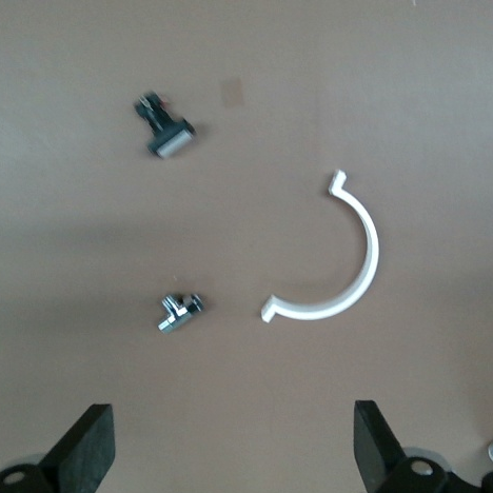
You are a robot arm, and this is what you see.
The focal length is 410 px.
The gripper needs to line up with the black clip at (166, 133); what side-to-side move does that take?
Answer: I'd say 3.5 in to the left.
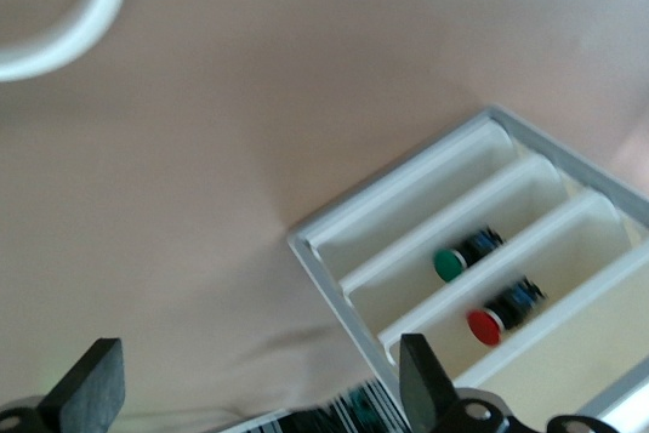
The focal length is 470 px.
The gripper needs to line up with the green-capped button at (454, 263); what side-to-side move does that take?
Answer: I'd say 6.9 in to the right.
